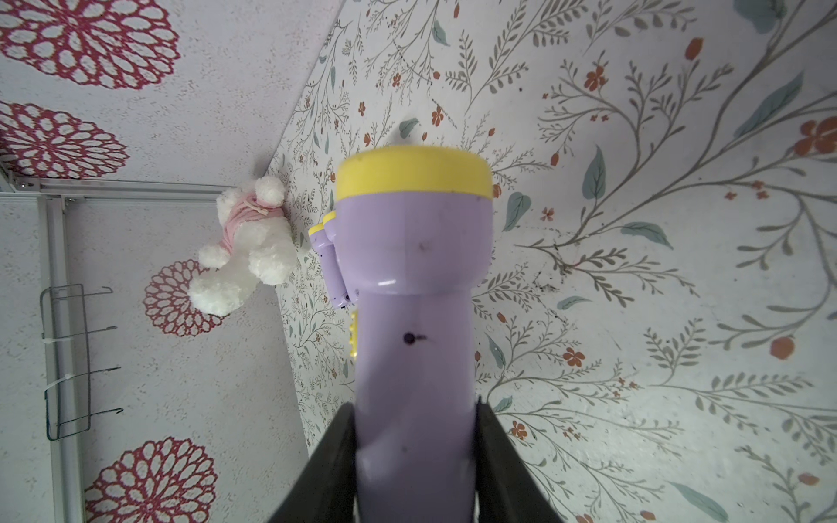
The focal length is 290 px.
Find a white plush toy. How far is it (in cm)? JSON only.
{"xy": [254, 255], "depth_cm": 47.8}
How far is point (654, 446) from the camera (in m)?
0.19
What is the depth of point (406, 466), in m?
0.07
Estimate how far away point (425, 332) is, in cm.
7.5
